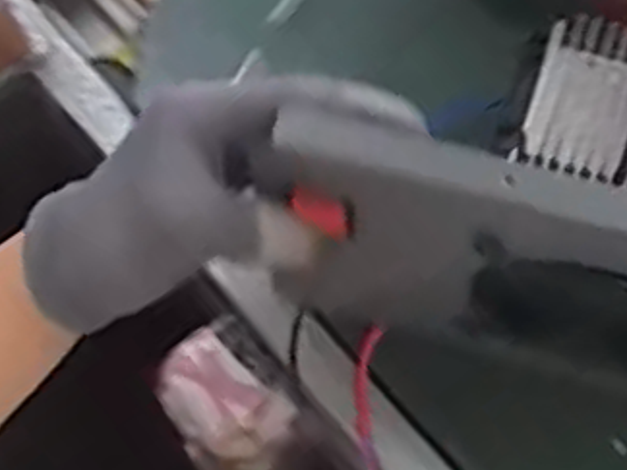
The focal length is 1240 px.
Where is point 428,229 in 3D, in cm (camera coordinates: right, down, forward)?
(4.8, -0.3, 52.7)

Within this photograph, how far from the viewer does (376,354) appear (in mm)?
537

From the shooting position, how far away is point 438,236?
0.53 meters

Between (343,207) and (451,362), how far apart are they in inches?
4.95

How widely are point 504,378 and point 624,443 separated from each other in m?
0.05

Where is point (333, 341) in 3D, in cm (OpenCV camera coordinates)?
(0.9, 4.5, 54.1)

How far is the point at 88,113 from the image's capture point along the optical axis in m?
0.61

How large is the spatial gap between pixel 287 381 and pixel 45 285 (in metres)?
0.14

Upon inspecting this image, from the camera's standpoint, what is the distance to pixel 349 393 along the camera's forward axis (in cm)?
53.8

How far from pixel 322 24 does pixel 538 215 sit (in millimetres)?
234

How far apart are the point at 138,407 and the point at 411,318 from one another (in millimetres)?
234

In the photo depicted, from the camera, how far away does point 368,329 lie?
21.15 inches

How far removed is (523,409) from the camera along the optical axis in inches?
20.86

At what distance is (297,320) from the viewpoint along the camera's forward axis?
0.55 metres

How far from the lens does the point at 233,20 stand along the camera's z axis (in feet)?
2.00

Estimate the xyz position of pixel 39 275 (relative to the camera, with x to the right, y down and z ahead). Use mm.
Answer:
(-103, 15, 469)

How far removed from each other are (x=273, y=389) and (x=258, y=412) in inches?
0.51

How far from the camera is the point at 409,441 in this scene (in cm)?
53.3
